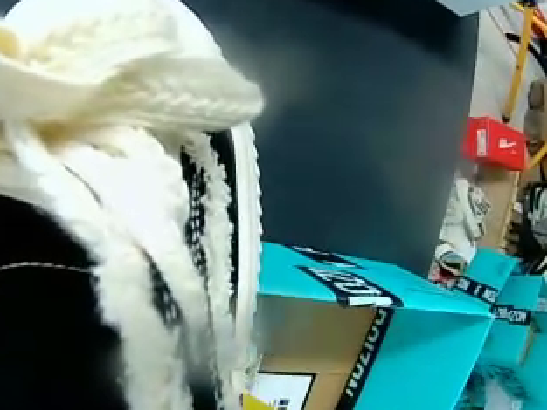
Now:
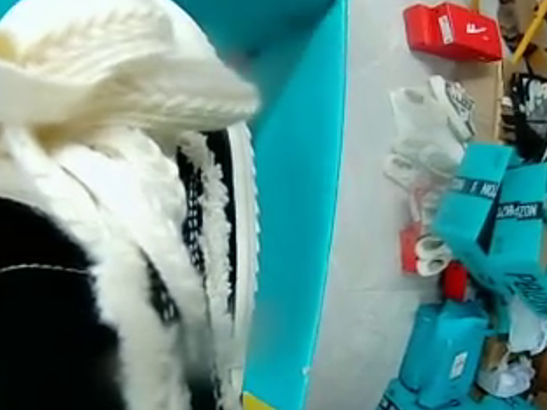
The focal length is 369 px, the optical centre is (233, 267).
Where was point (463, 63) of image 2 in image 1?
[487, 168]
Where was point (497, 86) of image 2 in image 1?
[511, 192]
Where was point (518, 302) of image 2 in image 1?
[495, 385]
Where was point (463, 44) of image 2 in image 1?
[494, 158]
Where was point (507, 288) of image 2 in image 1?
[488, 373]
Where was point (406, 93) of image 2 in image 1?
hidden
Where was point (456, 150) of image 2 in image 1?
[467, 250]
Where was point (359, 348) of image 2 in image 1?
hidden
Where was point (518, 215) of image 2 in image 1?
[509, 318]
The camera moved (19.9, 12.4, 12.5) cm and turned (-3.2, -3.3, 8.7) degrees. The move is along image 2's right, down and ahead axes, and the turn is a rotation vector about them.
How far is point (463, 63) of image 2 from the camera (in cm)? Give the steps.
Same point in image 1: (487, 168)
Lens distortion: too large to triangulate
Depth ≈ 104.8 cm
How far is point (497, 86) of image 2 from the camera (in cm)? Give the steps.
Same point in image 1: (511, 192)
Lens distortion: too large to triangulate
Depth ≈ 105.8 cm
